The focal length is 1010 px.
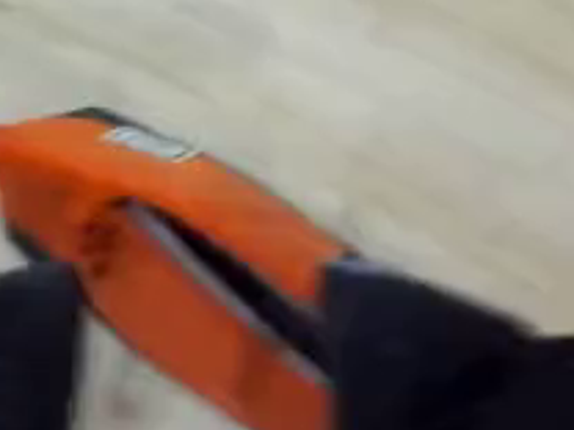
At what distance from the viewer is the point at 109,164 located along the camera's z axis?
1.276ft

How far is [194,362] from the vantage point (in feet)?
1.316

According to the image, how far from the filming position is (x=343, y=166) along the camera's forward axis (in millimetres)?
465

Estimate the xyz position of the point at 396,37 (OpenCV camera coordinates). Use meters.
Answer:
(0.049, -0.083, 0.474)

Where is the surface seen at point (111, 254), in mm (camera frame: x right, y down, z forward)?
(-69, 16, 391)

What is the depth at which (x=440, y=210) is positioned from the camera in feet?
1.499

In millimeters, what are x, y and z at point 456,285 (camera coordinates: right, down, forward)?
(73, 31, 450)

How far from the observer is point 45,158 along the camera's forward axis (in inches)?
15.52

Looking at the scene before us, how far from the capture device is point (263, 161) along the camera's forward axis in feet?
1.537

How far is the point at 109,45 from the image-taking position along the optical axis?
1.599ft

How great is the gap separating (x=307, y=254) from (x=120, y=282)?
0.079 m

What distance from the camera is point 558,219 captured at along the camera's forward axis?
45.1 cm

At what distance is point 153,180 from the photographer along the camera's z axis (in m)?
0.378

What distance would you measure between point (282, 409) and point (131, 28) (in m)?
0.207
